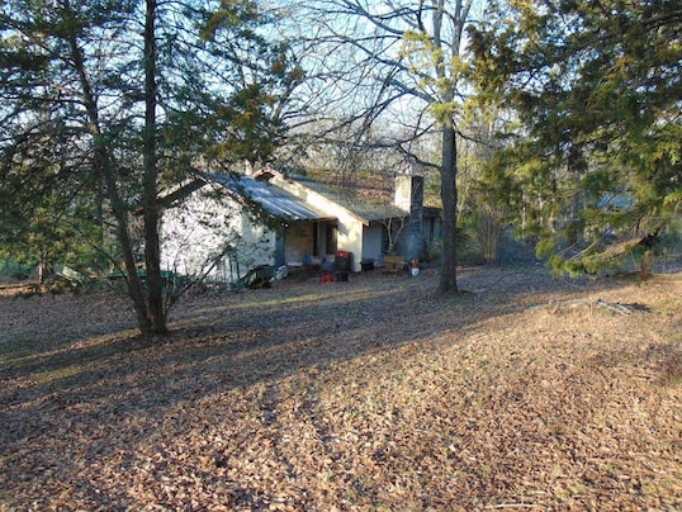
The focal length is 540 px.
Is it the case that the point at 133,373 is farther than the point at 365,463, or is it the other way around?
the point at 133,373

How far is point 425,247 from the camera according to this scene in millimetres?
26573

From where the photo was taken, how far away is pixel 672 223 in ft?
21.3

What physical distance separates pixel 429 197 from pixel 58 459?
29444 millimetres

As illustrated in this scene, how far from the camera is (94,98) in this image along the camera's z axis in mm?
7305

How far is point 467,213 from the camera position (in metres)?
25.7

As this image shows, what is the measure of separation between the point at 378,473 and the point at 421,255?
863 inches

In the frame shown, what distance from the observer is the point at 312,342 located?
355 inches

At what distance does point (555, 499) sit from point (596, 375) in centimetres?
323

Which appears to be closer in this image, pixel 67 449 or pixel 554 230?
pixel 67 449

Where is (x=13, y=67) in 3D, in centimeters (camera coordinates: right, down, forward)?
(-397, -228, 646)

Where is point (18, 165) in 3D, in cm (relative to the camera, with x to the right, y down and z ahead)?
(-417, -118, 693)

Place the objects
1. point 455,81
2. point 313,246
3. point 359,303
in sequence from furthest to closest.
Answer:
point 313,246, point 359,303, point 455,81

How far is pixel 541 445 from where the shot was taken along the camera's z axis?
4.63 meters

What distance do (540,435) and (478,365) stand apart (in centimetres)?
228

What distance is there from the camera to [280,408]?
5779mm

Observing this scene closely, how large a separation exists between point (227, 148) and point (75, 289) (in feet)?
11.4

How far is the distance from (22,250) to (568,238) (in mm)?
6763

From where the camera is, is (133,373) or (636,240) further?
(133,373)

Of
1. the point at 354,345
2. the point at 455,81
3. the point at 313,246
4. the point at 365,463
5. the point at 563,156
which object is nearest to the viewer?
the point at 365,463

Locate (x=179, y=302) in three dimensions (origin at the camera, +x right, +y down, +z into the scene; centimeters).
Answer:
(-430, 123, 1434)

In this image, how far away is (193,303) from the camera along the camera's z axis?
14.6 meters

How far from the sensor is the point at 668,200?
16.2ft
